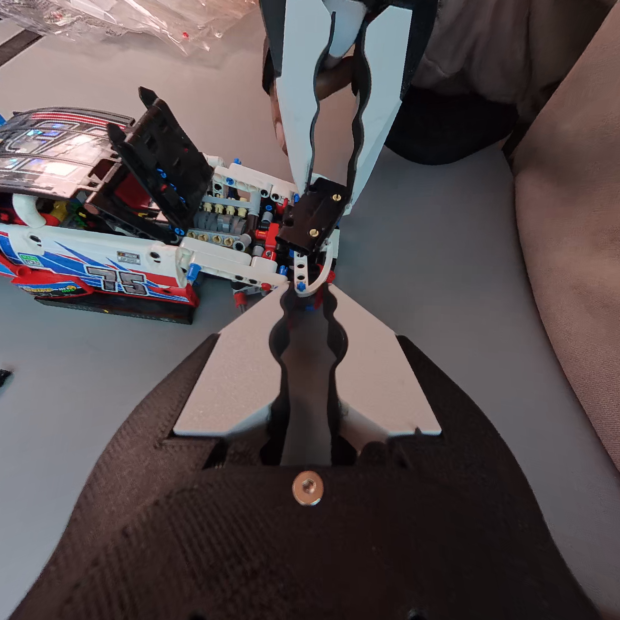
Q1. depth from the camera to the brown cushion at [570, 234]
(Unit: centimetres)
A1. Maybe 18 cm.

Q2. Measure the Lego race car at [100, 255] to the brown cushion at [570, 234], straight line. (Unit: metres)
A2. About 0.30 m.

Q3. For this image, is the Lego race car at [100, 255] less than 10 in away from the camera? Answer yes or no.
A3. yes

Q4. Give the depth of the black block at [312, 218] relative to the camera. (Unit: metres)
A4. 0.16 m.

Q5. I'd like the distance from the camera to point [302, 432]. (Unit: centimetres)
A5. Close to 15 cm.

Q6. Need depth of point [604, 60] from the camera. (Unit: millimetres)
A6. Depth: 178 mm.

